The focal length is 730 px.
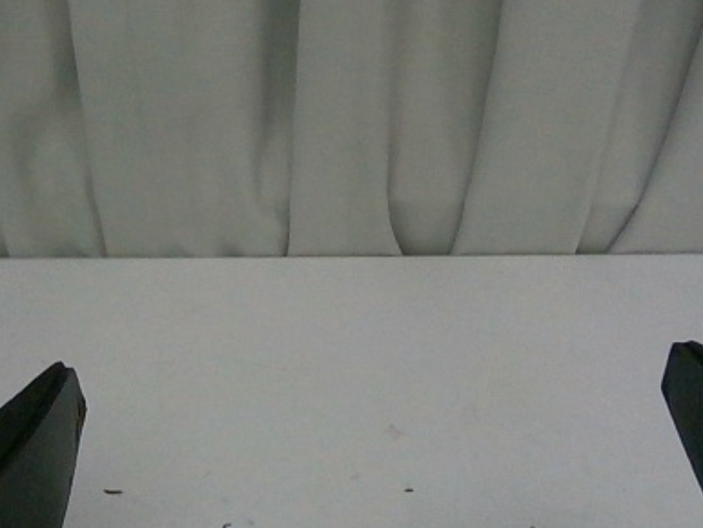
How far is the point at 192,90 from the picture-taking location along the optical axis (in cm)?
46.6

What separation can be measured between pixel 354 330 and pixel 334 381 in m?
0.051

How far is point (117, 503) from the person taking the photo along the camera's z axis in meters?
0.388

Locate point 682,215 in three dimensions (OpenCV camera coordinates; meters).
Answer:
(0.248, -0.038, 0.568)

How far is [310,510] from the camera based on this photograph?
39.4 cm

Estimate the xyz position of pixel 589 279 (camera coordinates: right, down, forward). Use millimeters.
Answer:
(181, 11, 577)

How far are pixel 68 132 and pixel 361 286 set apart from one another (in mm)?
243

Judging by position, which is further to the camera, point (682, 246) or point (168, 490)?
point (682, 246)

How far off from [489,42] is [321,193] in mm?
157

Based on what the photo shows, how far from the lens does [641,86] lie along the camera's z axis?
0.493m

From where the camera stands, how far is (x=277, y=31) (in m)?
0.457

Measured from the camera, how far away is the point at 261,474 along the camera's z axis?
0.410 m

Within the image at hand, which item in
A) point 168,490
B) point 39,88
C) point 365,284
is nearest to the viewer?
point 168,490

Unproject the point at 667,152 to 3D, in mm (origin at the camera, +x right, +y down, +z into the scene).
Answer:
(219, -79, 521)

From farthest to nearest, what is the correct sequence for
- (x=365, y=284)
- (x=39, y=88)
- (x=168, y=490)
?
(x=365, y=284) > (x=39, y=88) > (x=168, y=490)

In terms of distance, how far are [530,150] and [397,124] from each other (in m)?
0.092

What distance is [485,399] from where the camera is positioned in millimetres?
469

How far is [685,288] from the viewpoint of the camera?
0.575 m

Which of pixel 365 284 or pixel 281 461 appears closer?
pixel 281 461

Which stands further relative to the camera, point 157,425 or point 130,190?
point 130,190

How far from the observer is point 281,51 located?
466mm

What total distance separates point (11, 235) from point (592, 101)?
1.423 feet

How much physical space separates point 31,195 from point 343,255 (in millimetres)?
244
